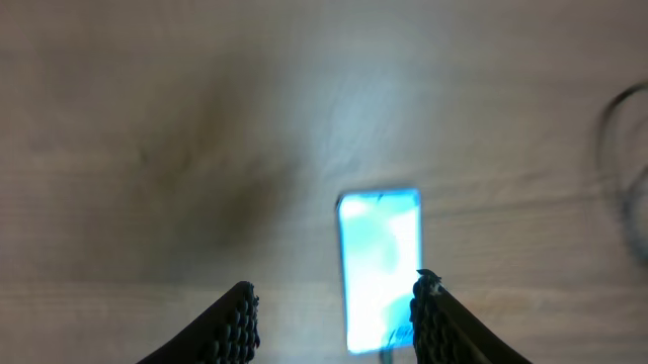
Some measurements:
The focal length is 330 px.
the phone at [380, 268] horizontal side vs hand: Right
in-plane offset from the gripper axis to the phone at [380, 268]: 5.2 cm to the right and 13.5 cm down
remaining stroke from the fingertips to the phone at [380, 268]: 17.0 cm
